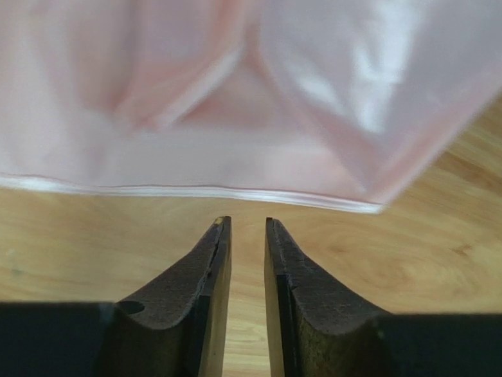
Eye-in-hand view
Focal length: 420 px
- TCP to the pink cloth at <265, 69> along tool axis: 4.5 inches
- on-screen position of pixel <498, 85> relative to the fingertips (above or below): above
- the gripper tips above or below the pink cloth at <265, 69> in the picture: below
